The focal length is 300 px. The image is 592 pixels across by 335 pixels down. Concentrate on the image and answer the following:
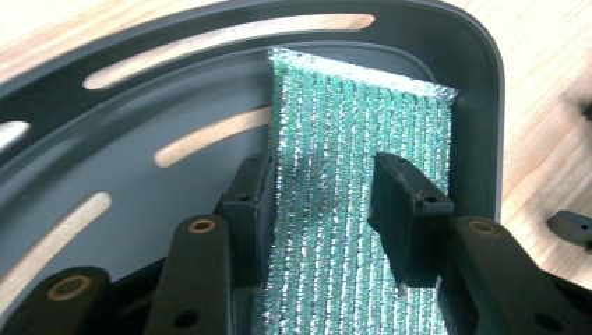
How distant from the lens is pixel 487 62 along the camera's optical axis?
4.92 inches

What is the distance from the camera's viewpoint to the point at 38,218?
0.352 ft

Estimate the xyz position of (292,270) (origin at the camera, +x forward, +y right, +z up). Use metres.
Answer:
(0.122, -0.001, -0.041)

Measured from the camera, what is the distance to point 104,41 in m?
0.083

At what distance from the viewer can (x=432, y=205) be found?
0.072m

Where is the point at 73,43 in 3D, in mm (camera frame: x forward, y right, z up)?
(115, -85, 47)

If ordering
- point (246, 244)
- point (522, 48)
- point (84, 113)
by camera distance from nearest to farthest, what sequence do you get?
point (246, 244), point (84, 113), point (522, 48)

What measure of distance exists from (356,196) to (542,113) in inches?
5.98

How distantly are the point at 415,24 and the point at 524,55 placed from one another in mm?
107

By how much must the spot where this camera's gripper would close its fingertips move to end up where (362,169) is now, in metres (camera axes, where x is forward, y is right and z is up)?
(0.015, 0.018, 0.001)

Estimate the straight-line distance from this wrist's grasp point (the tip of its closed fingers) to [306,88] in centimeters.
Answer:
4.1

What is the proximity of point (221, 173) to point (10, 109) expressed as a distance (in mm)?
67

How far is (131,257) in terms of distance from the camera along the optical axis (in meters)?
0.115

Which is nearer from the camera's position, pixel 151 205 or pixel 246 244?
pixel 246 244

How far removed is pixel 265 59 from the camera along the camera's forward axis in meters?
0.136

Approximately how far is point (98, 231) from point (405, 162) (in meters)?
0.113

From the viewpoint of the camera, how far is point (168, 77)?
122 millimetres

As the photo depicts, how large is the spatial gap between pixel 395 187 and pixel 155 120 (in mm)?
95

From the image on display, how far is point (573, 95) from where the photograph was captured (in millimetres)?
196

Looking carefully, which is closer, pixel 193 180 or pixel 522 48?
pixel 193 180

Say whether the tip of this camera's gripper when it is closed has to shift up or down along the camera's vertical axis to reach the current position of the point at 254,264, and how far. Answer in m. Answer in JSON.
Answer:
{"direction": "down", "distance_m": 0.023}

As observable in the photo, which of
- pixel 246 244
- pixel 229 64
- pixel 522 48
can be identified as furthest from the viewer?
pixel 522 48

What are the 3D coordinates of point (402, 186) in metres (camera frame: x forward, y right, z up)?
(0.081, 0.029, -0.005)

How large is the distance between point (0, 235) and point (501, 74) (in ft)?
0.644

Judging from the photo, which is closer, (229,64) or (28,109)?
(28,109)

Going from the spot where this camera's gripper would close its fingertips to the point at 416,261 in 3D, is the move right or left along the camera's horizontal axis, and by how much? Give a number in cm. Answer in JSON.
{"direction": "right", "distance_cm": 2.1}

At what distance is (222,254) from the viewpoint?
62 millimetres
